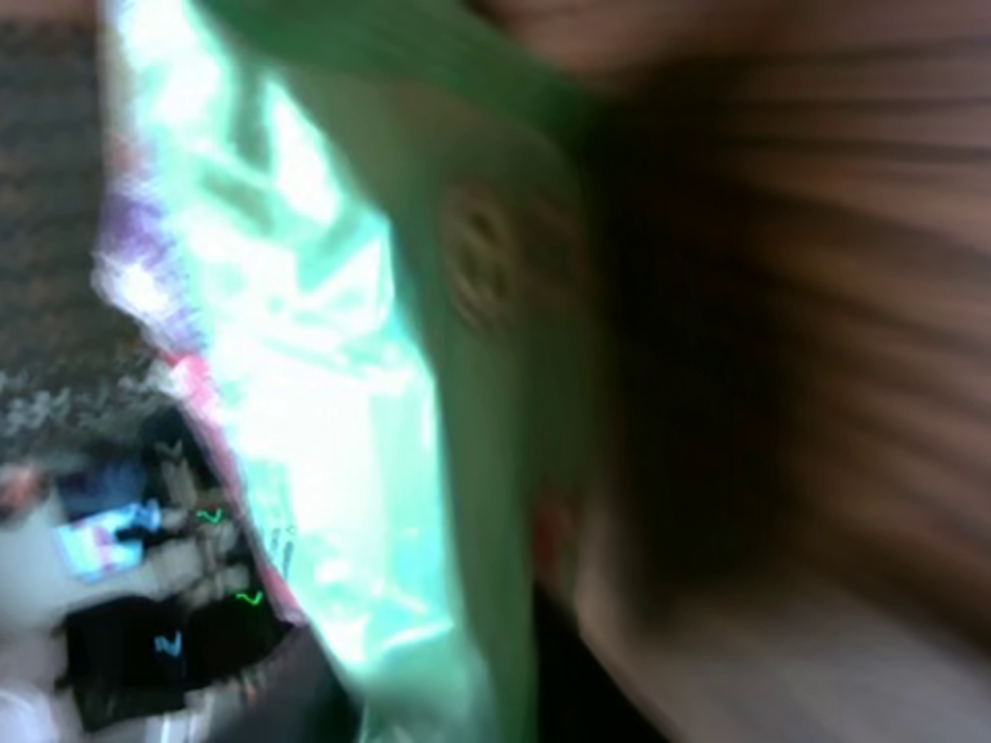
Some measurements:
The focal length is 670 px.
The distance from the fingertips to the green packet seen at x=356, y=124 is 2.6 in.
